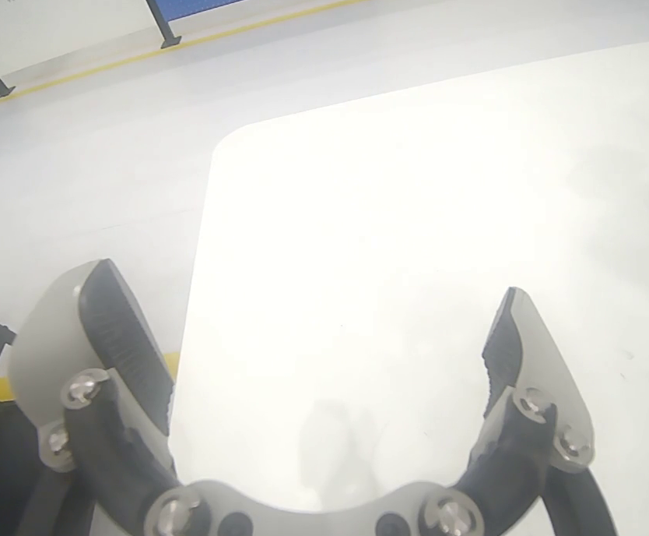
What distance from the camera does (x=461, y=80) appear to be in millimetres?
439

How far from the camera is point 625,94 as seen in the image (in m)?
0.373

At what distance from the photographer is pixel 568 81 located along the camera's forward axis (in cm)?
40.3

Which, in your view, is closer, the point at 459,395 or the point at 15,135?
the point at 459,395

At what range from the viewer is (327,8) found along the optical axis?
103.18 inches

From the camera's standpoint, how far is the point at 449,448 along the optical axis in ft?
0.716

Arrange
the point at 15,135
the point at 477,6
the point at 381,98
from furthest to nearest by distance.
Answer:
the point at 15,135 > the point at 477,6 > the point at 381,98

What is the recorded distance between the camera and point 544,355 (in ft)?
0.315

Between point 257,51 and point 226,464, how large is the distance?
2697 mm

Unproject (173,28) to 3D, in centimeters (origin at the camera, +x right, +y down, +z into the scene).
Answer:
(-112.1, -178.1, 270.9)

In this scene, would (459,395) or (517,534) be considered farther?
(459,395)

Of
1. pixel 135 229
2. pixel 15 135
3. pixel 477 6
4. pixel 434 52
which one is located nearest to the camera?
pixel 135 229

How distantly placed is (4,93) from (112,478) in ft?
13.566

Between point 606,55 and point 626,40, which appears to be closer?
point 606,55

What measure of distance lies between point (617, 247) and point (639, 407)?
0.401 feet

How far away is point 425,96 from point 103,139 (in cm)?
227.5

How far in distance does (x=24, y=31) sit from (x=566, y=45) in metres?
3.517

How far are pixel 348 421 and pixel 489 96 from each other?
37.9 cm

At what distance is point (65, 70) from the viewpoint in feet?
9.124

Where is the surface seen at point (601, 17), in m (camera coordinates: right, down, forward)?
(1.439, -1.297, 1.851)

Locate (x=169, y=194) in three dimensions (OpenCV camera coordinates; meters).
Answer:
(-0.722, -0.342, 1.716)

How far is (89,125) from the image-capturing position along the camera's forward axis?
2278mm

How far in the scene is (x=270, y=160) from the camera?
0.426 m
